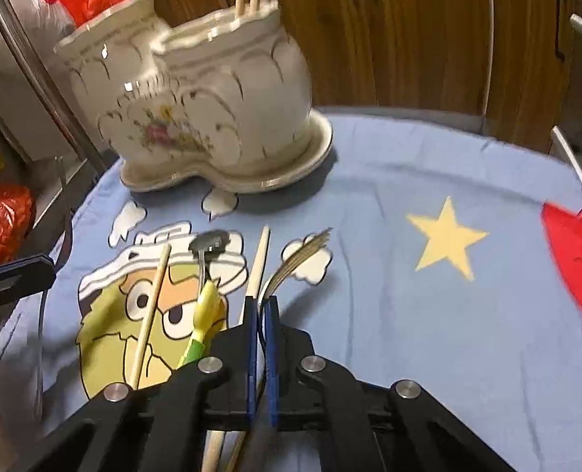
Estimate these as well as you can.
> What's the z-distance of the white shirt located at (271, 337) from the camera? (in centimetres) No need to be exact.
I don't see any white shirt in this image.
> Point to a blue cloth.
(432, 304)
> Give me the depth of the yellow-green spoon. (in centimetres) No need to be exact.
about 14 cm
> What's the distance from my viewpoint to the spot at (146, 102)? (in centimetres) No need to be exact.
about 16 cm
